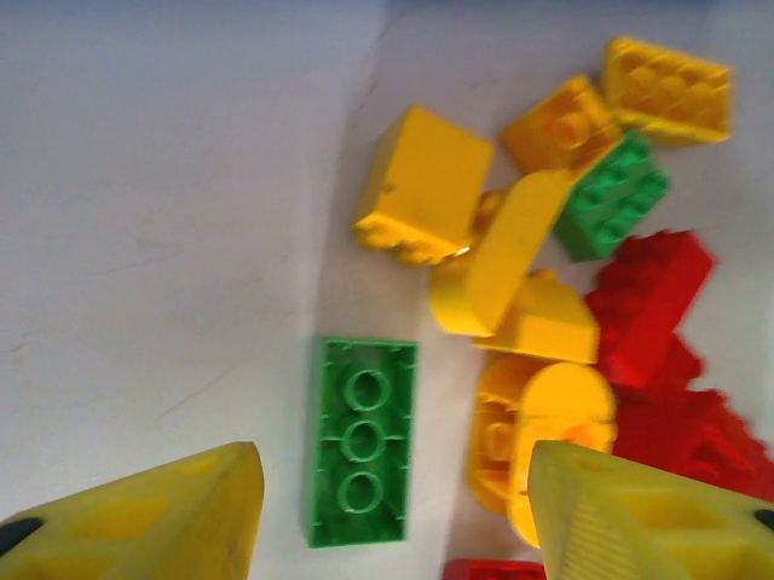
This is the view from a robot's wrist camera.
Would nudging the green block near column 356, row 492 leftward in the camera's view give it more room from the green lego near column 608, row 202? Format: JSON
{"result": "yes"}
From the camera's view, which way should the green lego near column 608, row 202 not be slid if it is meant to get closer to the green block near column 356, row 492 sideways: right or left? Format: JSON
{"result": "right"}
